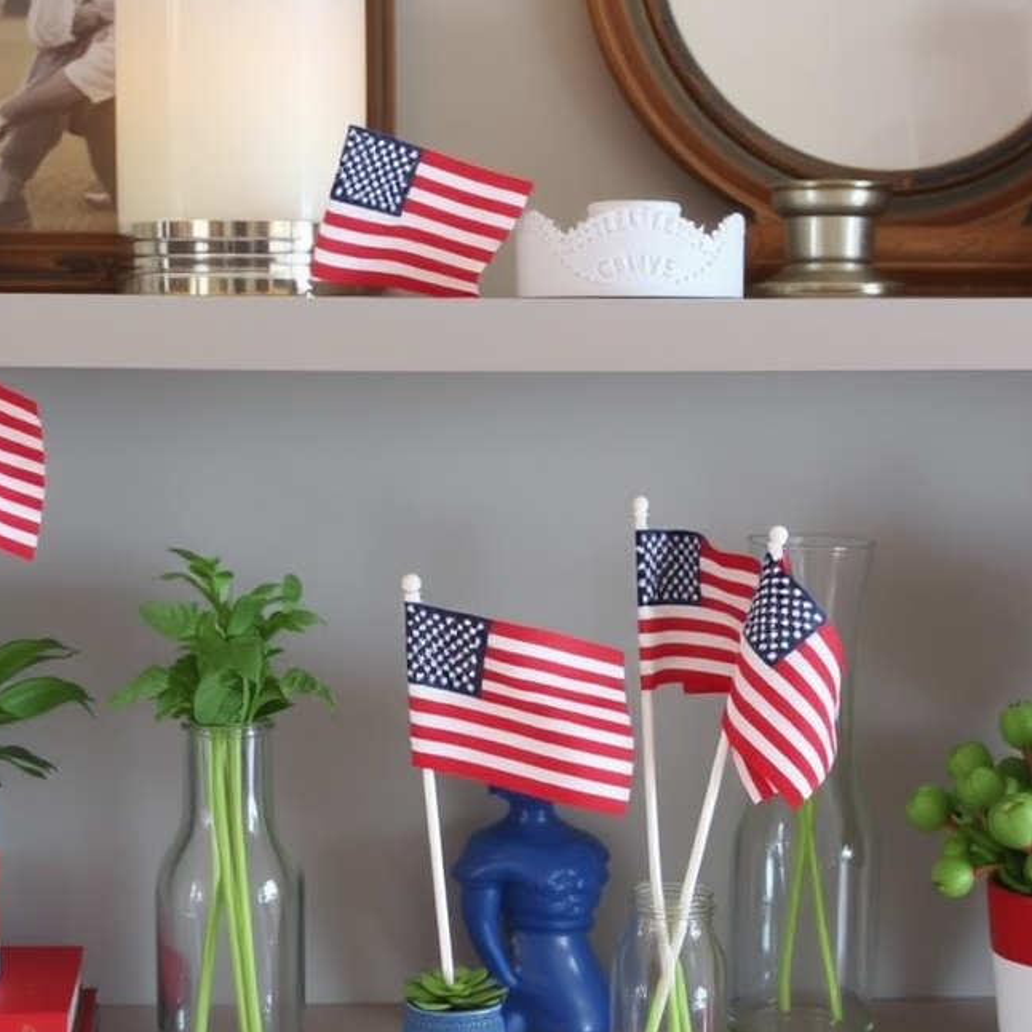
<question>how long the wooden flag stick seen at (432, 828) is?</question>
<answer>Approximately 0.22 meters</answer>
